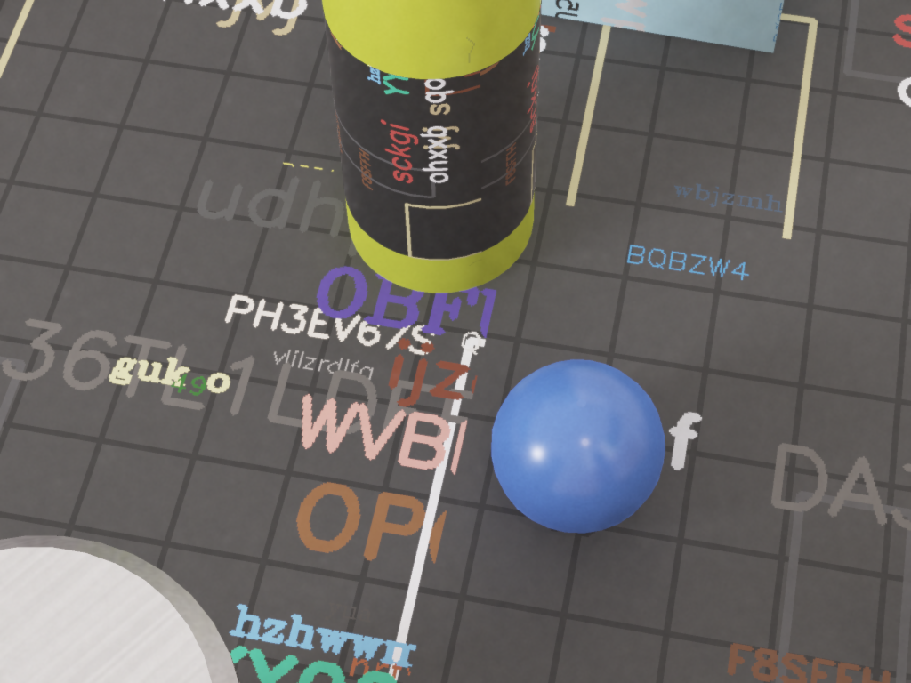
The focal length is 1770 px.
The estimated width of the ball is 3.9 cm.
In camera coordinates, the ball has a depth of 38.6 cm.
